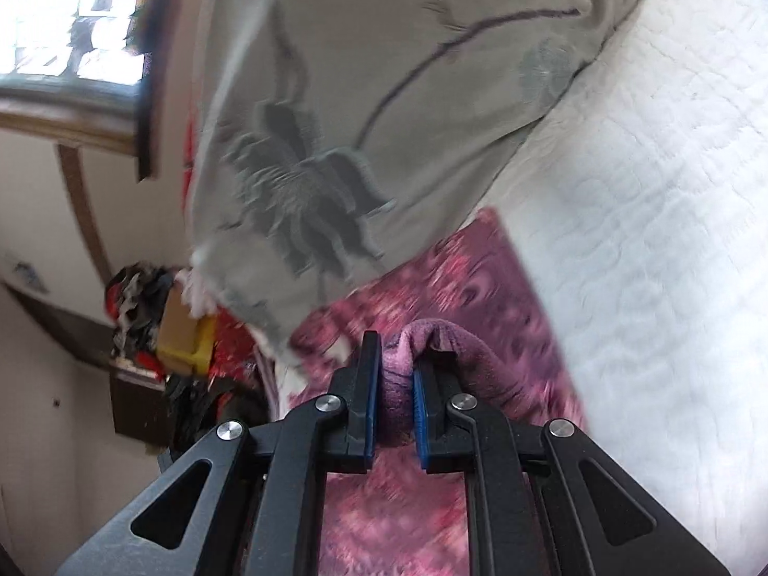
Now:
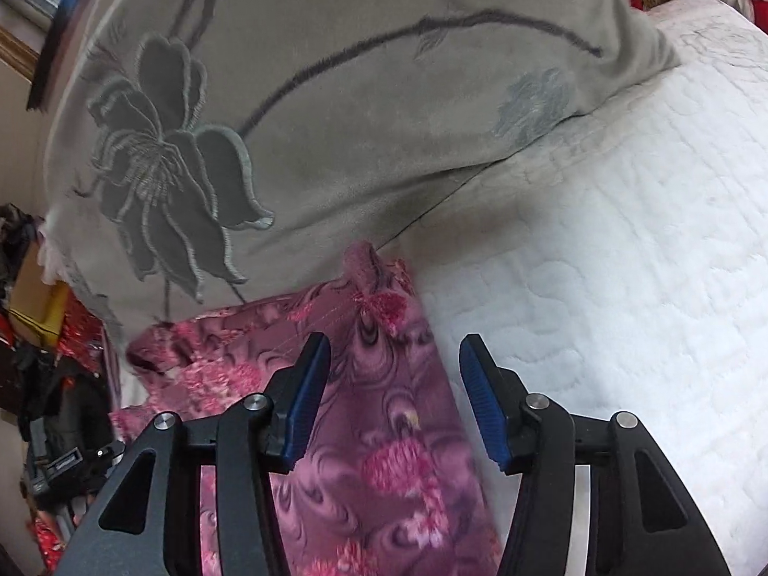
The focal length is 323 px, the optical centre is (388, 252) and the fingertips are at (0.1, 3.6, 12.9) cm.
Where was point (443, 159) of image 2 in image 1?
[496, 130]
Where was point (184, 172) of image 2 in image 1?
[321, 185]
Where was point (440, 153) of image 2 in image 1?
[492, 126]
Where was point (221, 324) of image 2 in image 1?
[369, 294]
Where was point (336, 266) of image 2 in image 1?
[449, 226]
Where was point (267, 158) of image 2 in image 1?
[378, 161]
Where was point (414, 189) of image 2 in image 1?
[485, 156]
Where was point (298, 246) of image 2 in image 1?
[417, 217]
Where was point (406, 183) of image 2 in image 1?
[477, 153]
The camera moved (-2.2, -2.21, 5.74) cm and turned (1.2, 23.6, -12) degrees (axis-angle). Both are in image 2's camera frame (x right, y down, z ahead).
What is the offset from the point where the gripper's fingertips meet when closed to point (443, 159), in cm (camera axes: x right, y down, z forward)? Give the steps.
Match in image 1: (496, 130)
Lens distortion: too large to triangulate
Estimated depth ≈ 13.7 cm
Right of the camera ≈ 2.4 cm
Down from the camera ≈ -4.1 cm
Offset = (right, down, depth) − fingertips = (2.4, -4.1, 13.7) − (0.1, 3.6, 12.9) = (2.3, -7.7, 0.8) cm
Between the fingers? no
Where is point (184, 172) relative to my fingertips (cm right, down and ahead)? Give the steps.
Match in image 1: (321, 185)
Lens distortion: too large to triangulate
Estimated depth ≈ 14.2 cm
Right of the camera ≈ -10.8 cm
Down from the camera ≈ -4.3 cm
Offset = (right, down, depth) − fingertips = (-10.8, -4.3, 14.2) − (0.1, 3.6, 12.9) = (-10.9, -7.9, 1.3) cm
Between the fingers? no
